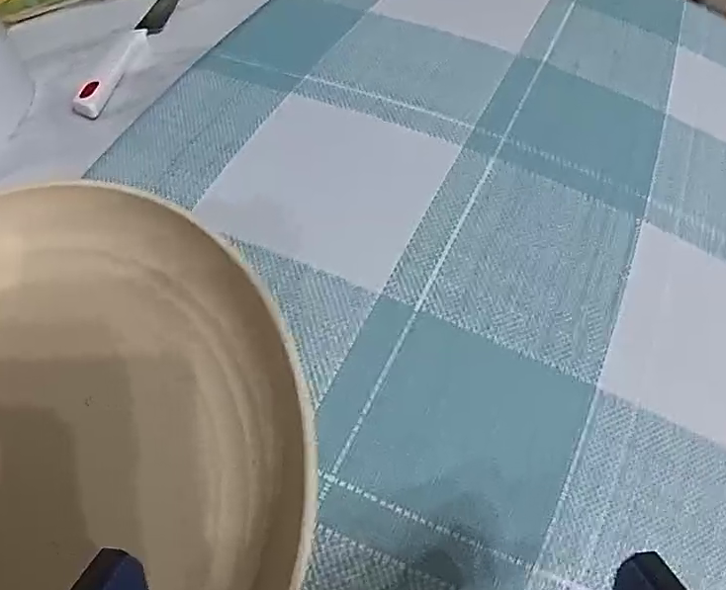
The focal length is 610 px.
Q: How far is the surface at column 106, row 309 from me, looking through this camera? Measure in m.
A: 0.18
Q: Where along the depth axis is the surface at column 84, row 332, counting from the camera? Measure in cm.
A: 18
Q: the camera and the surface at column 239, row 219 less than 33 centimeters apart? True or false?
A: true
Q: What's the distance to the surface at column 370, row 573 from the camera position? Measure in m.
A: 0.15
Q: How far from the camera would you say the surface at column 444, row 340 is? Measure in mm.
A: 187
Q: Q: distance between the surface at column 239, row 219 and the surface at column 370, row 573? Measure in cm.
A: 13
